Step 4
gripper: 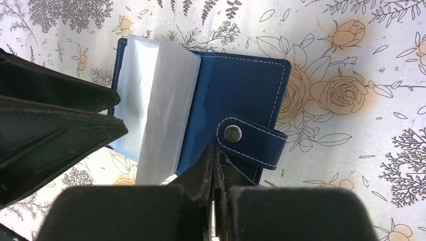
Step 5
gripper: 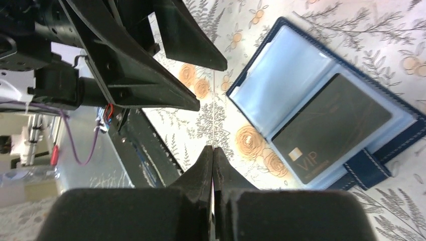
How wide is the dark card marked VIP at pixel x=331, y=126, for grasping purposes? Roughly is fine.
around 5 cm
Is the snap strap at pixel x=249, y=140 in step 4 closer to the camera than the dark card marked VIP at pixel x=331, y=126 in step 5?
yes
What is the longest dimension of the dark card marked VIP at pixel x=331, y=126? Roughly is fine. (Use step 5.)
around 8 cm
